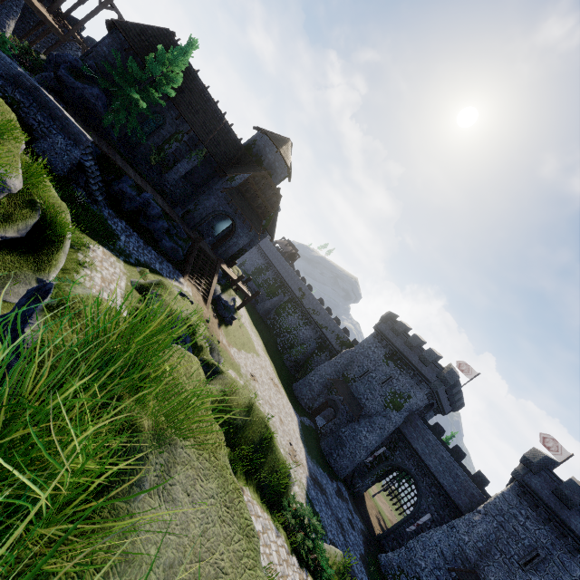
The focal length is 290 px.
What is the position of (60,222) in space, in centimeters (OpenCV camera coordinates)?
(-672, -198, 848)

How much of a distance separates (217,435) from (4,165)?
7.54 meters

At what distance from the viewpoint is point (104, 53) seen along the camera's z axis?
2106 centimetres

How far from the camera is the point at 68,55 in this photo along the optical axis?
18.2m

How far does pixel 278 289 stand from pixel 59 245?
5015 cm

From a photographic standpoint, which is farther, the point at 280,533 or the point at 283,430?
the point at 283,430

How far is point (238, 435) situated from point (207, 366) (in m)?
3.10

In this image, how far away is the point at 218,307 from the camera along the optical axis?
2842 cm

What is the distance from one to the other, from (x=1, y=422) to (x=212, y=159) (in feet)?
99.0

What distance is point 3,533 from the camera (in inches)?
46.8

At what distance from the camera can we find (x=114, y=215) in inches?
760

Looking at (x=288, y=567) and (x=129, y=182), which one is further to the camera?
(x=129, y=182)

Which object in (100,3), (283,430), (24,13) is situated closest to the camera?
(283,430)

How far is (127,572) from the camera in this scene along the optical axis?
156cm

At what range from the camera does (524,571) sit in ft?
72.2

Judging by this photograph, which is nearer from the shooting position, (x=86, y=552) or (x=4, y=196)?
(x=86, y=552)

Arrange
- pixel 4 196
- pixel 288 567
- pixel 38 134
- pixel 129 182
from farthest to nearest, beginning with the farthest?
pixel 129 182 → pixel 38 134 → pixel 288 567 → pixel 4 196

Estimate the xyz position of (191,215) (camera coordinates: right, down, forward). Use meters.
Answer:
(-9.12, -6.94, 26.91)

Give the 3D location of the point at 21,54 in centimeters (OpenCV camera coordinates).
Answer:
(-2082, -1822, 2247)

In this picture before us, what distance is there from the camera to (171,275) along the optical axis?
21.0m

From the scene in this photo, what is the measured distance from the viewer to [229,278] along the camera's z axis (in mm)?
30703

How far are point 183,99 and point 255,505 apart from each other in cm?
2865

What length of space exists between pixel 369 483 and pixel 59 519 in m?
42.0
